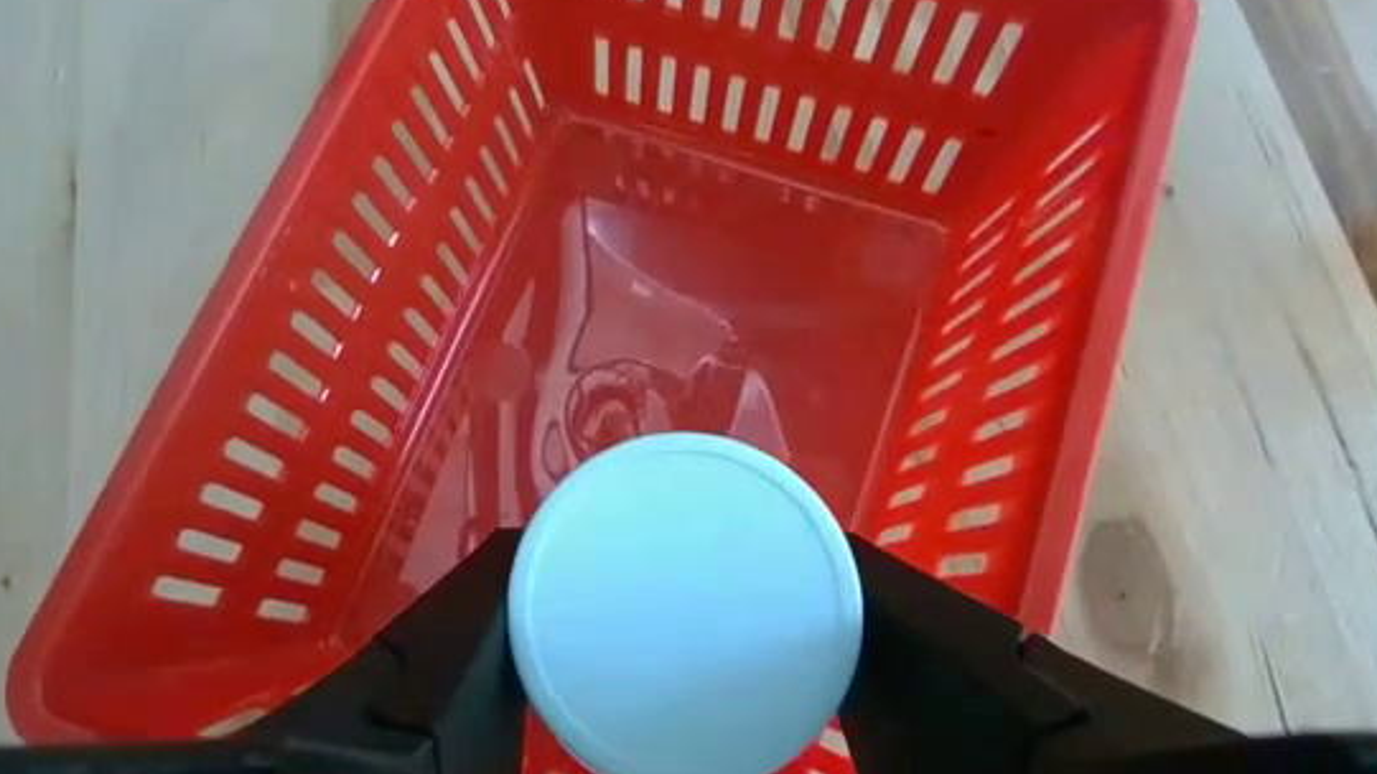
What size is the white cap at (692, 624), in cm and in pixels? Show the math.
True span ~ 3.5 cm
Edges: (585, 463), (784, 762)
Apparent span = sqrt((784 - 585)**2 + (762 - 463)**2) = 359 px
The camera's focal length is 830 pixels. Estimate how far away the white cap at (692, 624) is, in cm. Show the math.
Depth = focal length * true span / apparent span = 830 * 3.5 / 359 = 8.1 cm
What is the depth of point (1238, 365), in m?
0.159
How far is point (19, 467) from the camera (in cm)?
16.3
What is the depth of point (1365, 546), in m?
0.149
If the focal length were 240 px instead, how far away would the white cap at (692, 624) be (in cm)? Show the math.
Depth = focal length * true span / apparent span = 240 * 3.5 / 359 = 2.3 cm
